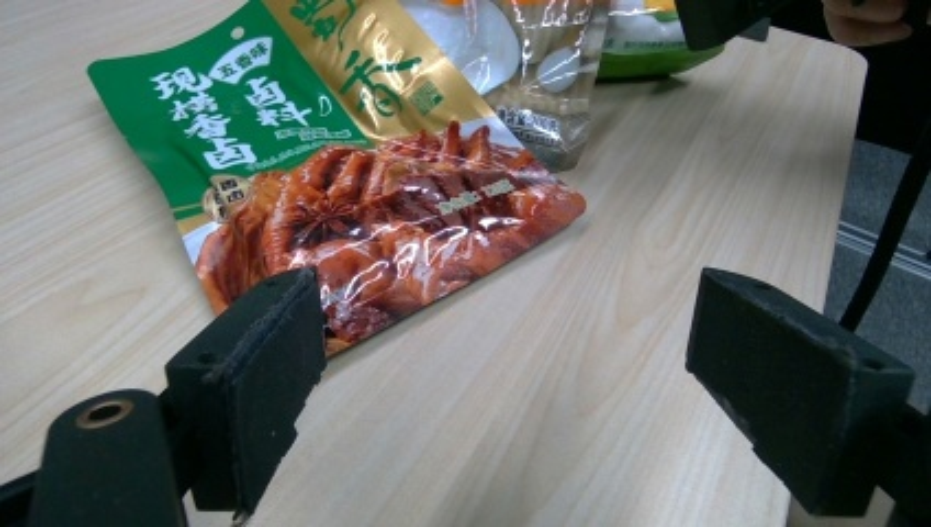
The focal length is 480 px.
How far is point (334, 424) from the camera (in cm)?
16.0
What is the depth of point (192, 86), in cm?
26.2
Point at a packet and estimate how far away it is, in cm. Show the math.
Position in the image: (337, 163)
Opposite edges: (178, 228), (461, 77)
Span in the image = sqrt((461 - 178)^2 + (228 - 77)^2) = 321 px
Real span: about 14.9 cm
Distance from the camera = focal length * real span / span in the image = 480 * 14.9 / 321 = 22.3 cm
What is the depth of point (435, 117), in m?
0.244
